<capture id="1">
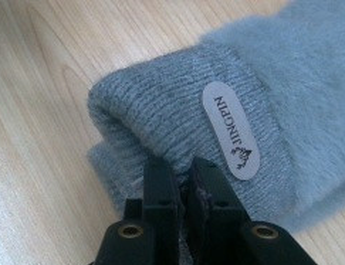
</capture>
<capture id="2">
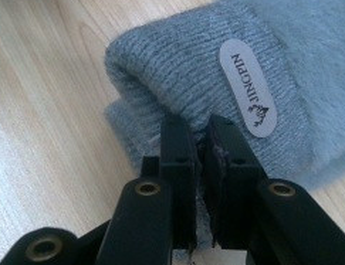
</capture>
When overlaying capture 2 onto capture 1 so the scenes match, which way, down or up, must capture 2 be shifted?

down

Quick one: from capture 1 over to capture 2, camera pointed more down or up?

down

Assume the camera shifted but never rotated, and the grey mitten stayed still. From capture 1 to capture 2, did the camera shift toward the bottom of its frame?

yes

